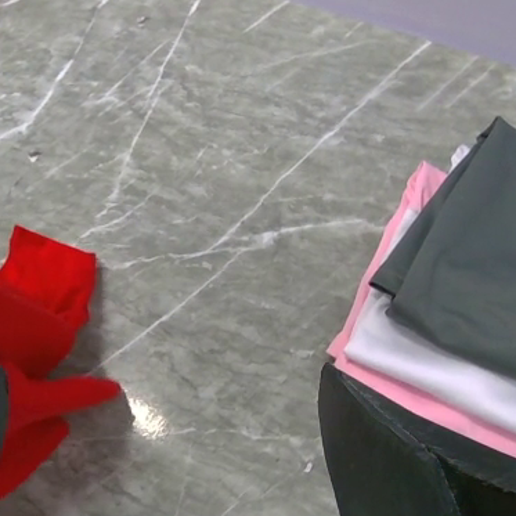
Query: Quick one: fingertip distance to the cloth at [498, 273]?
Result: 12 inches
